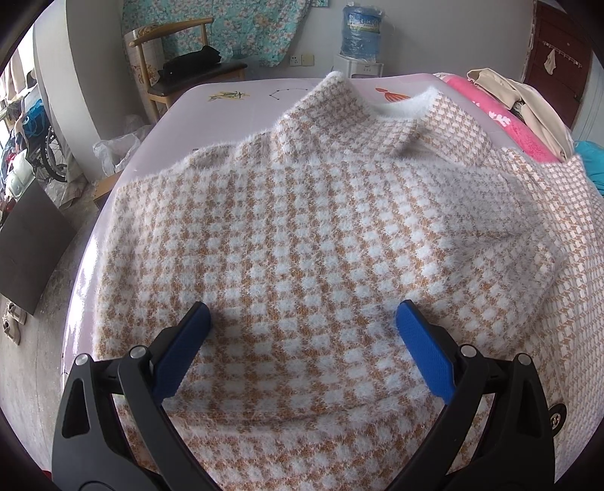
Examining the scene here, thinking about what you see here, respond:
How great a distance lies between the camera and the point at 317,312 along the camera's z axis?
0.110 m

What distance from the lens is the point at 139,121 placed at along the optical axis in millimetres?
1021

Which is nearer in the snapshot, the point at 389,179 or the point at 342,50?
the point at 389,179

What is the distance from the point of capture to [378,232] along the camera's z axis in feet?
0.422

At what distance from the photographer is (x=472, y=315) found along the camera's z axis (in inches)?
3.77

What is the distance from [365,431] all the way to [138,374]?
9.4cm

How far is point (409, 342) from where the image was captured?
0.089 metres

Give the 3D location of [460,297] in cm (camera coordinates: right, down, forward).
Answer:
(8.5, 3.1, 10.3)

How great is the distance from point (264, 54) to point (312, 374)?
1.652 metres

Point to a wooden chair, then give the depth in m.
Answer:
(181, 82), 0.668 m

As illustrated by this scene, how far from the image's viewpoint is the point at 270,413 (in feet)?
0.263

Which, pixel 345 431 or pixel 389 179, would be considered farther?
pixel 389 179

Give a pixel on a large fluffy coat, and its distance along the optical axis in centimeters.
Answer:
(302,227), 13.6 centimeters

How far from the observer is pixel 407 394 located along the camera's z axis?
8.3 cm

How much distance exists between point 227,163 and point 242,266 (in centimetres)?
9.9

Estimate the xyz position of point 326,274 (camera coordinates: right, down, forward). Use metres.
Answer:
(0.012, 0.017, 0.122)

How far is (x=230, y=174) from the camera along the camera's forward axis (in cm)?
15.0

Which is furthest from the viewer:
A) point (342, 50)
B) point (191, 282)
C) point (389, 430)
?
point (342, 50)

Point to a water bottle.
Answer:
(360,32)

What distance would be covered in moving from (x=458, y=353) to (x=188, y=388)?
0.115 metres
